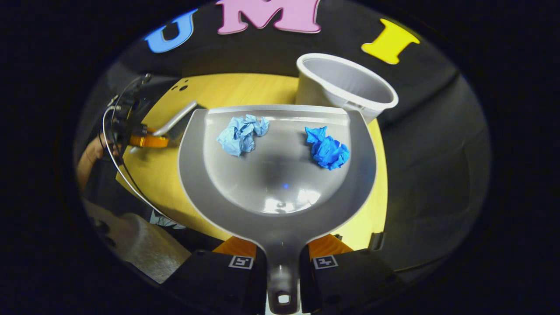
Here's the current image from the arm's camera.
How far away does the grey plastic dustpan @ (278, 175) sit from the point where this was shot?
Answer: 14.7 cm.
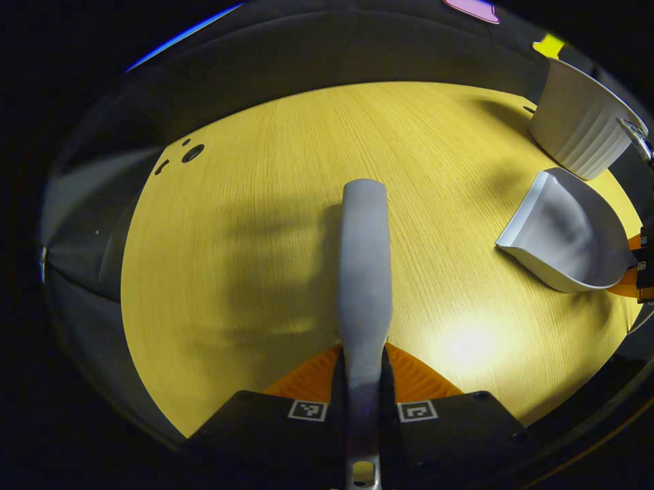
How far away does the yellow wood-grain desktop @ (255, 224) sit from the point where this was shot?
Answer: 22.1 cm.
